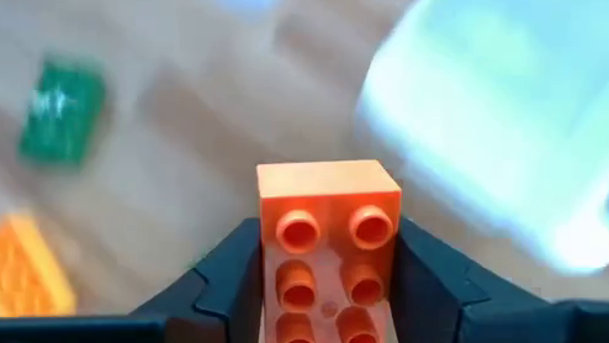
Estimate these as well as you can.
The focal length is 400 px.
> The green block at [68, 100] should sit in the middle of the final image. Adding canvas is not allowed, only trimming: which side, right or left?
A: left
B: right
B
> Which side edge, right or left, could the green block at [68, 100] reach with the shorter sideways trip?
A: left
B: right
A
